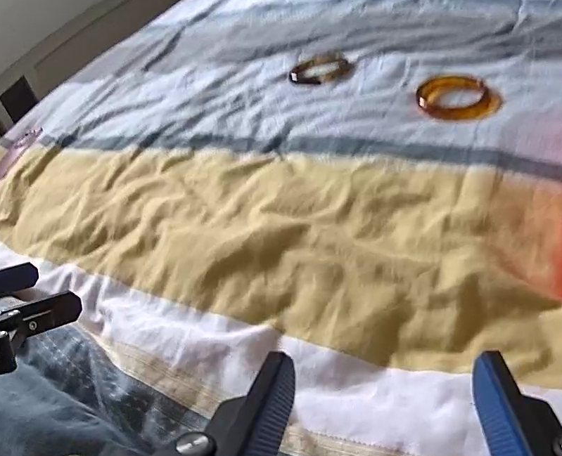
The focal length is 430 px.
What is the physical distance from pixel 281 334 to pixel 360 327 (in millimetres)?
51

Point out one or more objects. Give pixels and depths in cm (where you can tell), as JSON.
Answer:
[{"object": "bedspread", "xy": [320, 224], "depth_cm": 31.4}, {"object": "darker mottled bangle", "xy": [320, 67]}, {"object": "amber bangle", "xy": [457, 97]}]

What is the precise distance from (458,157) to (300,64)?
0.283 metres

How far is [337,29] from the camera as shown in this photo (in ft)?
1.912

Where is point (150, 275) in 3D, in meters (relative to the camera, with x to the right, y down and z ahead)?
(-0.108, 0.037, 0.342)

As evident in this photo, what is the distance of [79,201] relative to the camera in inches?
19.14

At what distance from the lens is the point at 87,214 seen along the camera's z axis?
17.88 inches

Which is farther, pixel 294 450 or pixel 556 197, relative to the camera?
pixel 556 197

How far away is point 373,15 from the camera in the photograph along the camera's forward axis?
0.592 meters

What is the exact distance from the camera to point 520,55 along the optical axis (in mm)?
405

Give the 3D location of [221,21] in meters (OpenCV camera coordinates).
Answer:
(-0.141, -0.418, 0.812)

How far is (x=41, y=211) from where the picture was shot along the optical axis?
526 mm

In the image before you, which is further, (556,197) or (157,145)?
(157,145)

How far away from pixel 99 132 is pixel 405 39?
45.2 cm

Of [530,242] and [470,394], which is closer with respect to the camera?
[470,394]

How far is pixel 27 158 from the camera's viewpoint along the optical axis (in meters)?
0.640

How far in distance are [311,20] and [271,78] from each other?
7.98 inches

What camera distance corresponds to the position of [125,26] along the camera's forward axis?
62.74 inches
